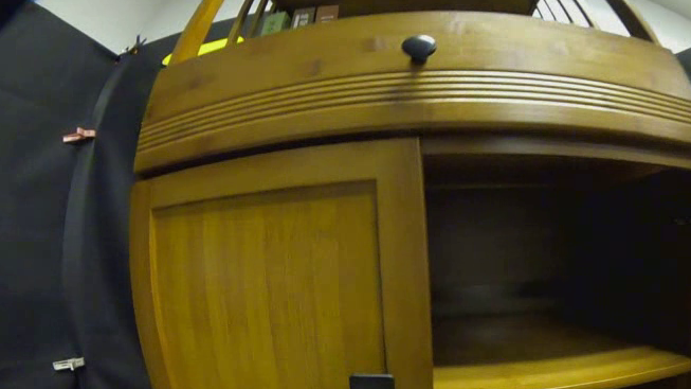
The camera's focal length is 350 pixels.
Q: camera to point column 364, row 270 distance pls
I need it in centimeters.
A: 24.2 cm
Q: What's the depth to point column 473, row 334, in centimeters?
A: 38.0 cm
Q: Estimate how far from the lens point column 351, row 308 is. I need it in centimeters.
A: 23.8 cm
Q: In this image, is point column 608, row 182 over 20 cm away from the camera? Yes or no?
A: yes
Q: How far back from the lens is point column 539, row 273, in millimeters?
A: 508 mm
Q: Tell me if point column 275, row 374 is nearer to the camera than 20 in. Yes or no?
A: yes
